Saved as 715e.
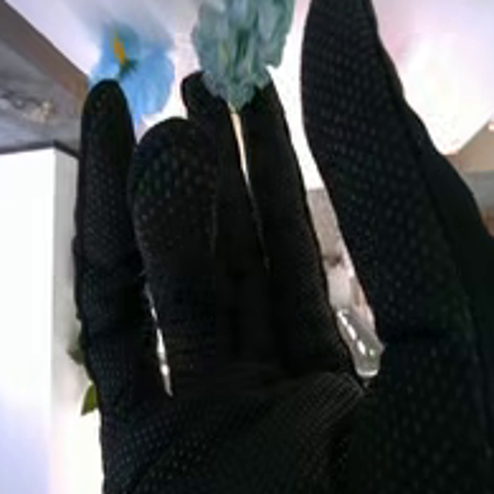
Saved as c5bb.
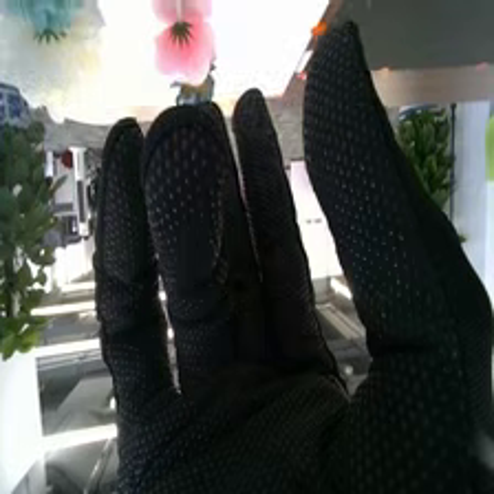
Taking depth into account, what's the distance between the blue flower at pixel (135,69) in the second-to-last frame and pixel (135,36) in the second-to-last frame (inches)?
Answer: 0.4 in.
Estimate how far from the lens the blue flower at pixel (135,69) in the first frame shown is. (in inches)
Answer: 6.0 in.
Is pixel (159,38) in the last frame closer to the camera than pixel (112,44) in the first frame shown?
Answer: No.
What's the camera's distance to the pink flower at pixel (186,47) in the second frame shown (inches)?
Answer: 7.8 in.
